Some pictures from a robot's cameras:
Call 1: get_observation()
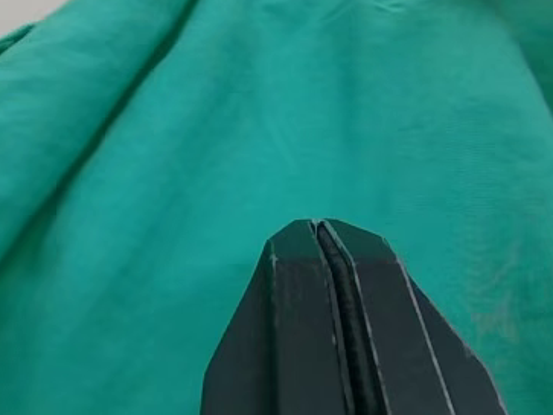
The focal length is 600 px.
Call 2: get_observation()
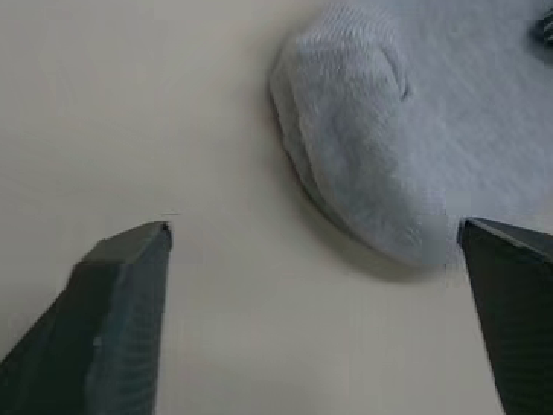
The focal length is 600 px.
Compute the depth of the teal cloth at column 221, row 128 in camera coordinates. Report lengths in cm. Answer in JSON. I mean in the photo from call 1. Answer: {"value_cm": 13.8}
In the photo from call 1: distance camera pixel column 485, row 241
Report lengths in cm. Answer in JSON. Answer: {"value_cm": 11.0}
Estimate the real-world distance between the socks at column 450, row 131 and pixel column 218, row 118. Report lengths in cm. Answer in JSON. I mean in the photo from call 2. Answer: {"value_cm": 6.1}
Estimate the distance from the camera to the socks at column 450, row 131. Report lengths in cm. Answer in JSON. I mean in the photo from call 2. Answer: {"value_cm": 15.3}
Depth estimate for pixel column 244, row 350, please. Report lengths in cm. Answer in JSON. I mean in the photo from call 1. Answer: {"value_cm": 6.5}
